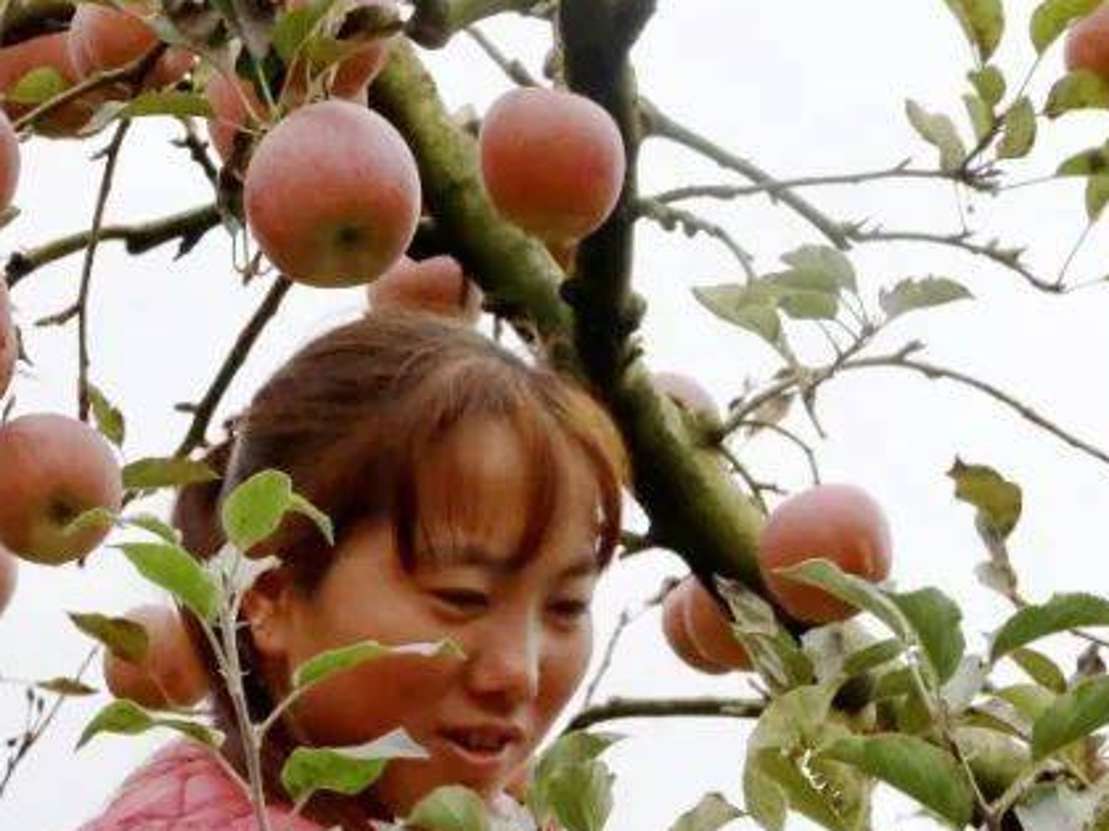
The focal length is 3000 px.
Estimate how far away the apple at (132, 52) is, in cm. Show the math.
Opposite edges: (70, 33), (194, 61)
Real size ≈ 8.3 cm
Size in pixels = sqrt((194 - 70)^2 + (61 - 33)^2) = 127 px
Distance = focal length * real size / size in pixels = 3000 * 8.3 / 127 = 196.1 cm
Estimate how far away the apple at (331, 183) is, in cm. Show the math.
Opposite edges: (331, 99), (331, 289)
Real size ≈ 11.0 cm
Size in pixels = 289 - 99 = 190 px
Distance = focal length * real size / size in pixels = 3000 * 11.0 / 190 = 173.7 cm
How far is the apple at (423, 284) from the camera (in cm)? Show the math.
Opposite edges: (367, 290), (480, 301)
Real size ≈ 9.2 cm
Size in pixels = sqrt((480 - 367)^2 + (301 - 290)^2) = 114 px
Distance = focal length * real size / size in pixels = 3000 * 9.2 / 114 = 242.1 cm
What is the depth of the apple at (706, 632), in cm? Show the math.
Opposite edges: (678, 579), (722, 675)
Real size ≈ 8.7 cm
Size in pixels = sqrt((722 - 678)^2 + (675 - 579)^2) = 106 px
Distance = focal length * real size / size in pixels = 3000 * 8.7 / 106 = 246.2 cm
